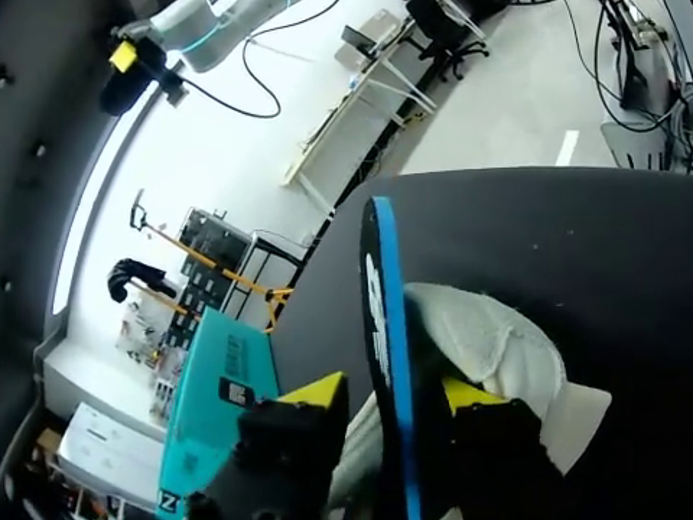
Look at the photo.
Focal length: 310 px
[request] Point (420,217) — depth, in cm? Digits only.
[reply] 35.8
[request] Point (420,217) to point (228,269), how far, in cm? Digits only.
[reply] 252.7
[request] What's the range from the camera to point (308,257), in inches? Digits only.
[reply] 128.3
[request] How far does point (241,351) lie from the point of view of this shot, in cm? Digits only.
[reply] 52.3
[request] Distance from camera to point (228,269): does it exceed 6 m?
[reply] no
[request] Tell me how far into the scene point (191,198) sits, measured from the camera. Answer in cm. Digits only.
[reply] 271.3
